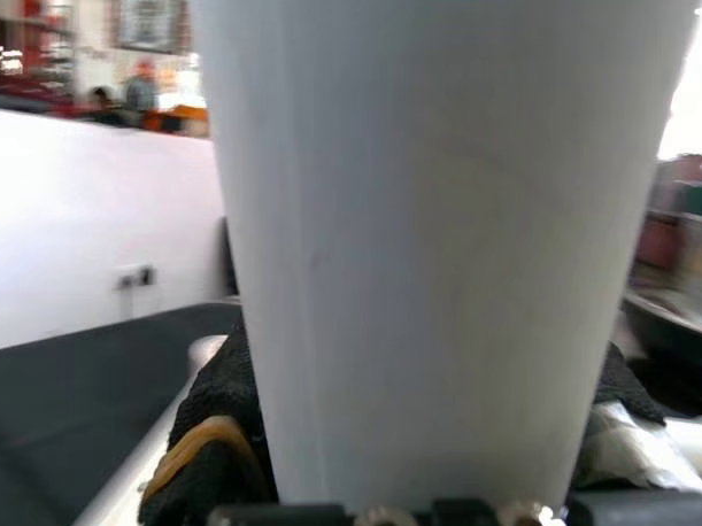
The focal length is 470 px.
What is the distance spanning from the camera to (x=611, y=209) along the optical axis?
0.055 meters

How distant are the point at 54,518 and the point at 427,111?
326 mm

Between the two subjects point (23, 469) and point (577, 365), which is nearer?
point (577, 365)

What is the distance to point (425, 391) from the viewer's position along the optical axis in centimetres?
6.1

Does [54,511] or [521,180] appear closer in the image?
[521,180]

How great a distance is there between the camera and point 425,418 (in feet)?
0.205

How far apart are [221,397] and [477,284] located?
4.3 cm

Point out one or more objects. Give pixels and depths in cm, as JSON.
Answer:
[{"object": "leg", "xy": [444, 233], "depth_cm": 5.3}]

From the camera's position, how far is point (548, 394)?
62mm

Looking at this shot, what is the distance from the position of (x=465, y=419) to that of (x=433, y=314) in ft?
0.054

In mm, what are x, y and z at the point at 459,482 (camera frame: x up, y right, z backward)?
(-31, 15, -66)

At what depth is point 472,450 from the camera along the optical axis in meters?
0.064

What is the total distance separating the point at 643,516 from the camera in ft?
0.180

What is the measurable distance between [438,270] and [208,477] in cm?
4.7

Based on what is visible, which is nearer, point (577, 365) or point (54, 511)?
point (577, 365)

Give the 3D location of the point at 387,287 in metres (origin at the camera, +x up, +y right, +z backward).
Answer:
(-0.003, 0.004, -0.056)

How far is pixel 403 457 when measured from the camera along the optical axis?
0.065 meters

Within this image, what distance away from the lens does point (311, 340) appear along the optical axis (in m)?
0.062
